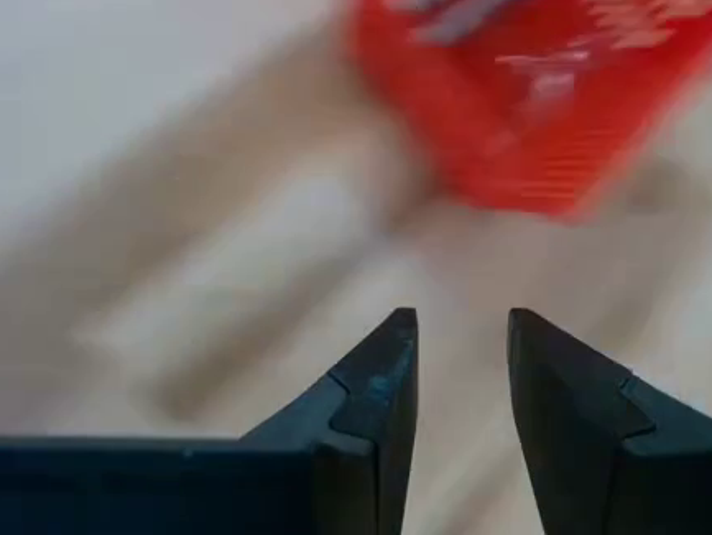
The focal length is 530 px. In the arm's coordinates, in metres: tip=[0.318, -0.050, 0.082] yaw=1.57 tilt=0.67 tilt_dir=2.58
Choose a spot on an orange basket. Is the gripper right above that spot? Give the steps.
Orange basket: at (535, 43)
Going straight down, the gripper lands at: (348, 343)
Gap right in the image ≈ 0.081 m
Gap up in the image ≈ 0.136 m
Image right, in the arm's axes = (cos(yaw), sin(yaw)) = (cos(1.57), sin(1.57)) = (0.001, 1.000)
Image up, in the arm's axes = (-sin(yaw), cos(yaw)) = (-1.000, 0.001)
Move = gap right × image right + gap up × image up = 0.081 × (0.001, 1.000) + 0.136 × (-1.000, 0.001) = (-0.136, 0.081) m
New position = tip + move = (0.318, -0.050) + (-0.136, 0.081) = (0.182, 0.031) m
Length of the move = √((-0.136)² + 0.081²) = 0.158 m
Lined up (within 0.02 m)? 0.158 ≥ 0.02, so no
